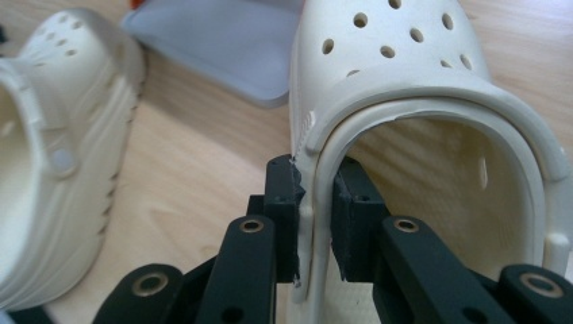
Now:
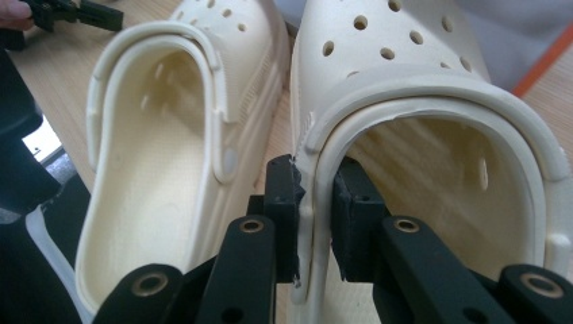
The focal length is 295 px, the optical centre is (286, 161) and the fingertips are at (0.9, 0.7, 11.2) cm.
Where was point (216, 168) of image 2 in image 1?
[46, 166]
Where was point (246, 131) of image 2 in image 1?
[91, 134]
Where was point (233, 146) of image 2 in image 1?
[65, 147]
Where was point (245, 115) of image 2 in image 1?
[86, 122]
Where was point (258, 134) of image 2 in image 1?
[108, 136]
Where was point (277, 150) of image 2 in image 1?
[136, 147]
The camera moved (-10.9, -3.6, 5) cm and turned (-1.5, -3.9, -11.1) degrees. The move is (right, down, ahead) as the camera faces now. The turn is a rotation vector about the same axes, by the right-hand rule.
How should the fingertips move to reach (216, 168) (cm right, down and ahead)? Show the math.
Match in image 1: (46, 166)
Lens distortion: small
Without the rotation = (46, 166) rotated by (1.5, 3.9, 11.1) degrees = (81, 116)
Disparity in x = 81 - 216 = -135 px
Pixels from centre = 81 - 286 = -205 px
Depth = (focal length * move right - pixels from centre * move ahead) / disparity = (295 * (-10.9) - (-205) * 5) / (-135) = (-3215.5 - (-1025)) / (-135) = -2190.5 / (-135) = 16.2 cm
Right of the camera = (x - centre x) * depth / focal length = (216 - 286) * 16.2 / 295 = -3.8 cm
Down from the camera = (y - centre y) * depth / focal length = (168 - 161) * 16.2 / 295 = 0.4 cm
Offset = (right, down, depth) - fingertips = (-3.8, 0.4, 16.2) - (0.9, 0.7, 11.2) = (-4.7, -0.3, 5.0) cm
Would closing now pinch that exact spot? no
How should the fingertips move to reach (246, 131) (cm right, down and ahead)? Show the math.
Match in image 1: (91, 134)
Lens distortion: small
Without the rotation = (91, 134) rotated by (1.5, 3.9, 11.1) degrees = (127, 94)
Disparity in x = 127 - 246 = -119 px
Pixels from centre = 127 - 286 = -159 px
Depth = (focal length * move right - pixels from centre * move ahead) / disparity = (295 * (-10.9) - (-159) * 5) / (-119) = (-3215.5 - (-795)) / (-119) = -2420.5 / (-119) = 20.3 cm
Right of the camera = (x - centre x) * depth / focal length = (246 - 286) * 20.3 / 295 = -2.8 cm
Down from the camera = (y - centre y) * depth / focal length = (131 - 161) * 20.3 / 295 = -2.1 cm
Offset = (right, down, depth) - fingertips = (-2.8, -2.1, 20.3) - (0.9, 0.7, 11.2) = (-3.7, -2.8, 9.1) cm
Would closing now pinch that exact spot? no
